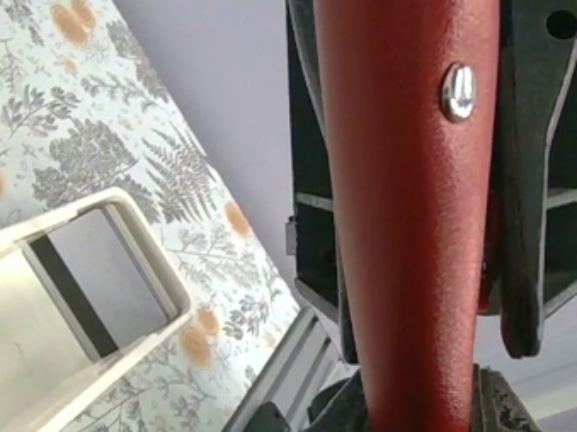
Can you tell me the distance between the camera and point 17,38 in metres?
0.629

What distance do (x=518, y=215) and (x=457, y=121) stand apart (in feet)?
0.205

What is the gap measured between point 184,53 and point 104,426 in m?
0.462

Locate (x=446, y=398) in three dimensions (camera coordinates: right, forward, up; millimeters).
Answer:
(21, 96, -25)

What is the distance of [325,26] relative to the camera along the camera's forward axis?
3.38 inches

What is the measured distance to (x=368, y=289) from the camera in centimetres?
9.3

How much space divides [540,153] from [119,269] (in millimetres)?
399

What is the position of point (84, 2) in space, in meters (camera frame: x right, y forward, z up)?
(-0.183, 0.757, 0.196)

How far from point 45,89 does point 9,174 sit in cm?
11.3

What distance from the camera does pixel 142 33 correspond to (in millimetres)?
840

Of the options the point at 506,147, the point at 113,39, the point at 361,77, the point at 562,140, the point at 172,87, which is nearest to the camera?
the point at 361,77

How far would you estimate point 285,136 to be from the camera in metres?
0.830

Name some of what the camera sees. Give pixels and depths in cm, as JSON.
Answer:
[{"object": "holder", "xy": [414, 218], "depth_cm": 8.8}]

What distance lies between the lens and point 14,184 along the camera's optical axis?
0.535 m

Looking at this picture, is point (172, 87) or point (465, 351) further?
point (172, 87)

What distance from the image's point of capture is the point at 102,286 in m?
0.505

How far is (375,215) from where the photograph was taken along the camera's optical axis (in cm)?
8.9

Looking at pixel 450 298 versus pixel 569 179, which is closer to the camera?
pixel 450 298
